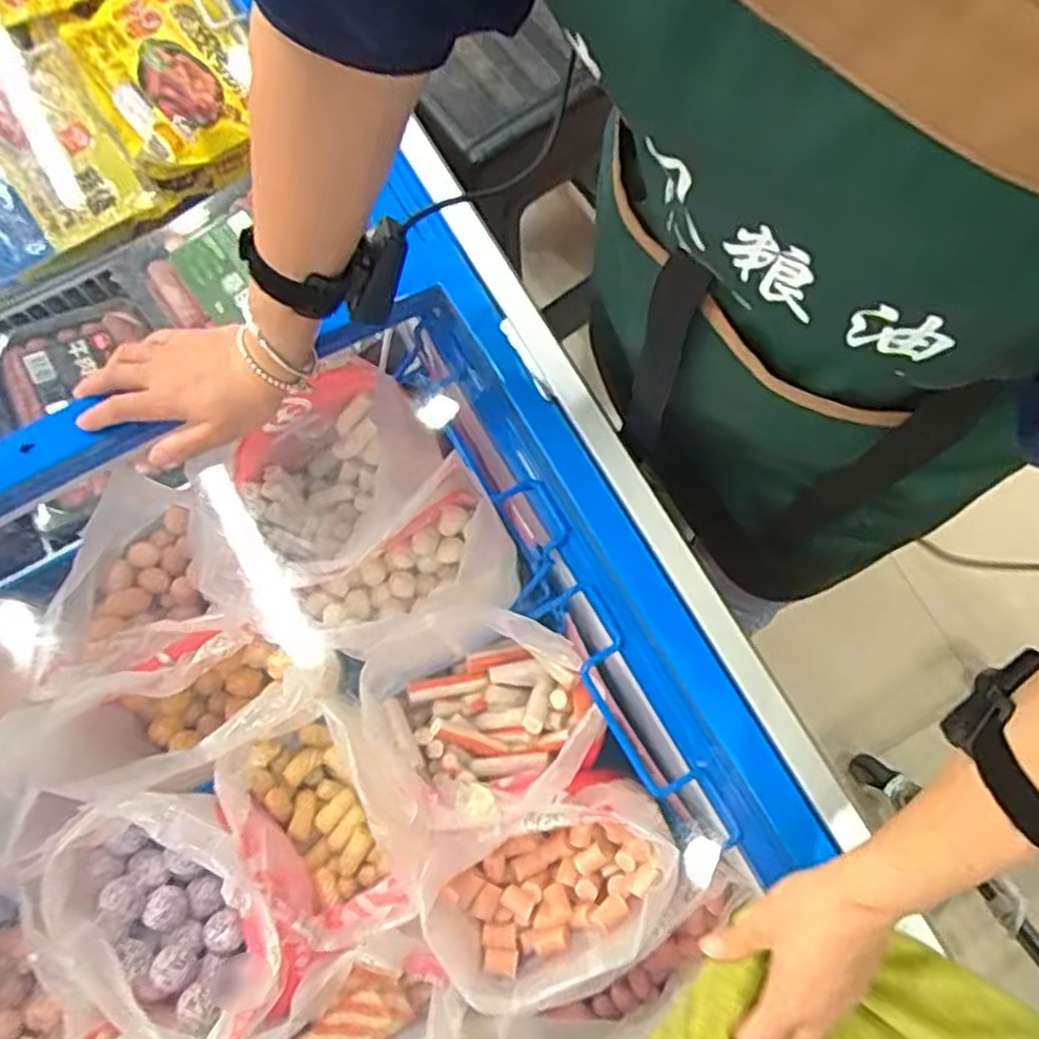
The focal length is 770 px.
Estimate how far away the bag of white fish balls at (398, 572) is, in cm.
69.7
